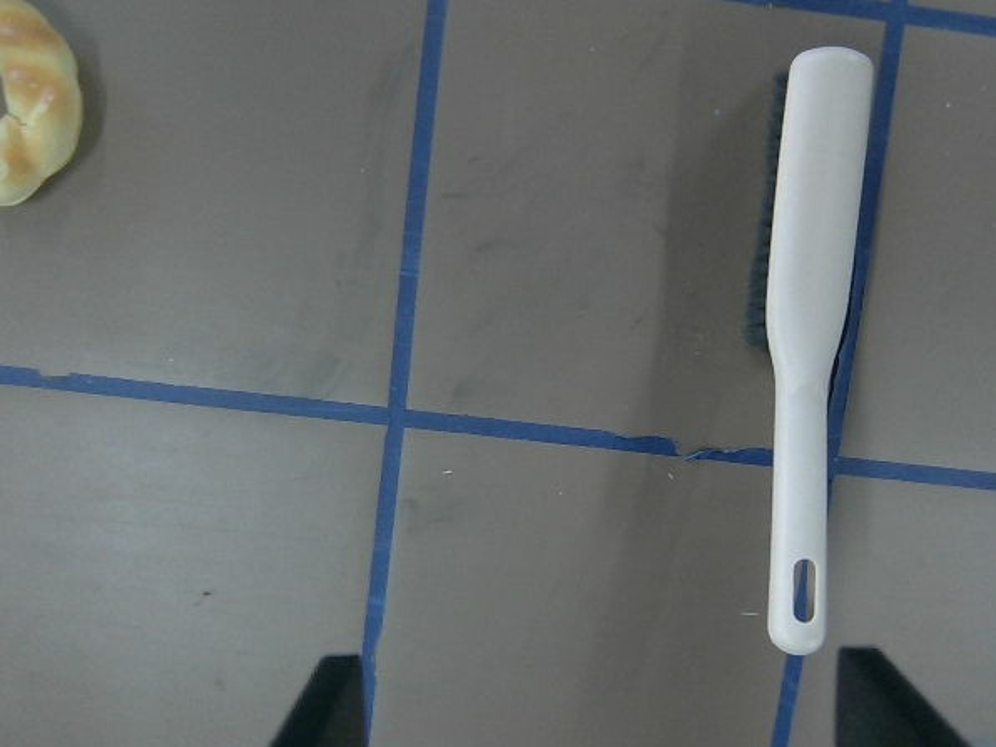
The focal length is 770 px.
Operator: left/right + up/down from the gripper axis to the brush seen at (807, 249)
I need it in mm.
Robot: Right: 112 mm, up: 104 mm
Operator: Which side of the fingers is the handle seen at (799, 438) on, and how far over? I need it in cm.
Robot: Right: 10.8 cm
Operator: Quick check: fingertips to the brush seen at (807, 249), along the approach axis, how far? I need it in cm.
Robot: Approx. 20.9 cm
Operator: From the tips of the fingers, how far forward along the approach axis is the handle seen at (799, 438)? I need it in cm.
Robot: Approx. 20.0 cm
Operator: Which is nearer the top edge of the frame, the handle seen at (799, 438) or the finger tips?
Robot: The handle seen at (799, 438)
